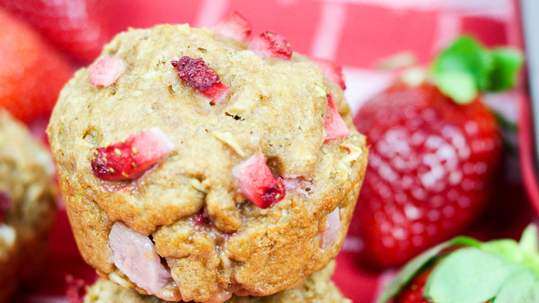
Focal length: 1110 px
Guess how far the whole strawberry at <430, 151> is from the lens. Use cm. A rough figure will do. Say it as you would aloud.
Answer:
Thirty centimetres
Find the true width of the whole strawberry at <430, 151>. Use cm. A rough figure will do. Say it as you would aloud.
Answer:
Four centimetres
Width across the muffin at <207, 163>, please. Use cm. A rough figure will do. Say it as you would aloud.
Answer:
Six centimetres
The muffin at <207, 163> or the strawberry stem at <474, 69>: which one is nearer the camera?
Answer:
The muffin
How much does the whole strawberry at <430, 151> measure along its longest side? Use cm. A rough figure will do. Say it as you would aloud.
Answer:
Seven centimetres
